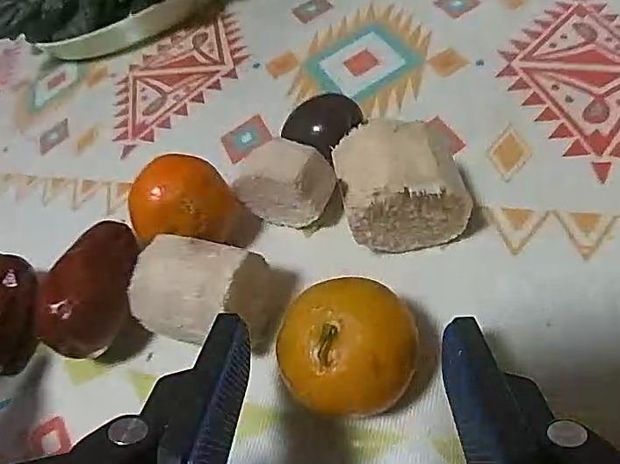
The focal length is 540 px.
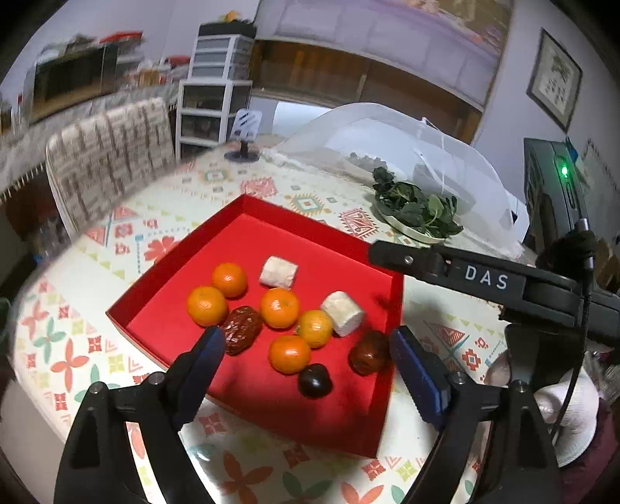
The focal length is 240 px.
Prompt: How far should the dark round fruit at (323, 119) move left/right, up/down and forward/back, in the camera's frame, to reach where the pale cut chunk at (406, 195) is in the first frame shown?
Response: right by 2.2 centimeters, then down by 2.3 centimeters, then back by 3.3 centimeters

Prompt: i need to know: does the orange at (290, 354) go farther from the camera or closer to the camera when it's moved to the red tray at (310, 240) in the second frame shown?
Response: farther

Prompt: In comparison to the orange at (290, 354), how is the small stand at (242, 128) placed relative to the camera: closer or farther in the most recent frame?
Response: farther

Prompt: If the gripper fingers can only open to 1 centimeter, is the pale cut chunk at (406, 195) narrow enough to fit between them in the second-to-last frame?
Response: no

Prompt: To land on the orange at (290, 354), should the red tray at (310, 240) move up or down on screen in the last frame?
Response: down

